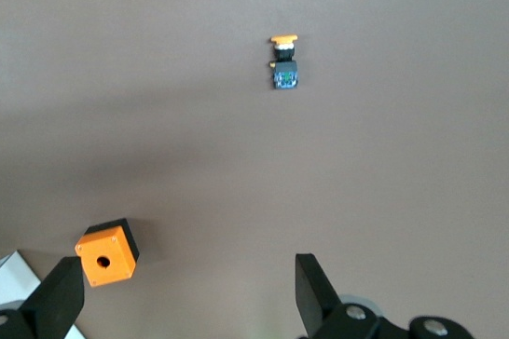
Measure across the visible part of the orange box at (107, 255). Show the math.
True span ≈ 9.6 cm
Edges: (98, 225), (116, 281)
Span in the image = sqrt((116 - 98)^2 + (281 - 225)^2) = 59 px
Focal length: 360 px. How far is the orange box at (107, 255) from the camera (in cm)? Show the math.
Distance = focal length * true span / span in the image = 360 * 9.6 / 59 = 58.6 cm
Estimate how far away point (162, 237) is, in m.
0.630
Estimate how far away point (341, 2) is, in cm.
53.2
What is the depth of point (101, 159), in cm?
59.8
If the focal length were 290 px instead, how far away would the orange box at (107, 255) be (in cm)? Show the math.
Distance = focal length * true span / span in the image = 290 * 9.6 / 59 = 47.2 cm
